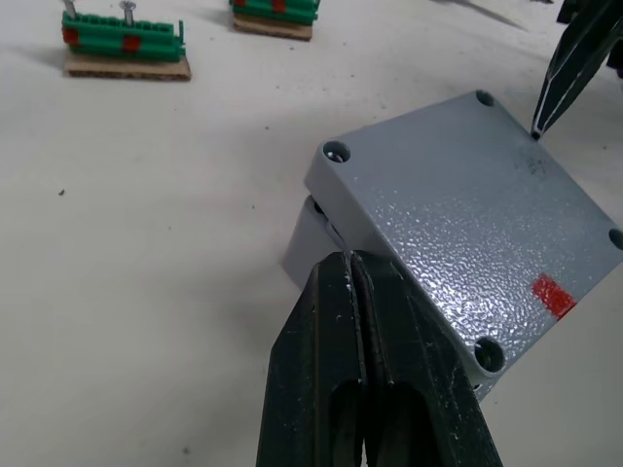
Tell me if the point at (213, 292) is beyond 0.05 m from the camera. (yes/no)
yes
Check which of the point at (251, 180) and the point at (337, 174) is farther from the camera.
My answer is the point at (251, 180).
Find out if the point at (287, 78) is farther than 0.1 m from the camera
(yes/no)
yes
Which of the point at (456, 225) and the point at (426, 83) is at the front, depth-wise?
I'd say the point at (456, 225).
